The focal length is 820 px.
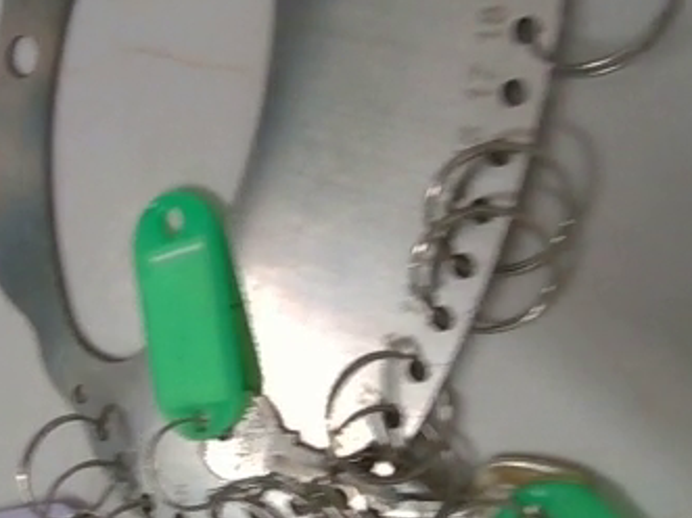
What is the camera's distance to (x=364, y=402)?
0.486 feet

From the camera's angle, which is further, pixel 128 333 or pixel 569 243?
pixel 128 333

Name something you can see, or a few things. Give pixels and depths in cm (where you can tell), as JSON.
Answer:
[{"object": "keyring", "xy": [368, 55]}, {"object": "green key heads", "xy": [187, 316], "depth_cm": 15.5}]

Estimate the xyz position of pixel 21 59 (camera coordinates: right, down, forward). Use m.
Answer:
(-0.071, -0.044, 0.175)

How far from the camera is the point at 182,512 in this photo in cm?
16.6

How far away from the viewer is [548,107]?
132 mm

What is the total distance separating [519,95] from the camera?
0.440 feet

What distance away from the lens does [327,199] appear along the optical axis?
149mm

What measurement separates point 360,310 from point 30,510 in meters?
0.099

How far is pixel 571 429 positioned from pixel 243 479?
0.208 feet

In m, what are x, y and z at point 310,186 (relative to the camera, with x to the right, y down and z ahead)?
(-0.007, -0.013, 0.150)

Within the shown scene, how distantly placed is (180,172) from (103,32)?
0.034 meters

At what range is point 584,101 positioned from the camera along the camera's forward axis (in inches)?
5.13

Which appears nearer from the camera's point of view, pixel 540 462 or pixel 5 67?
pixel 540 462

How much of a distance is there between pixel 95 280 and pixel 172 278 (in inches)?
0.97

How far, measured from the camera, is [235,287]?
155mm

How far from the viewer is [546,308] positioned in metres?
0.135
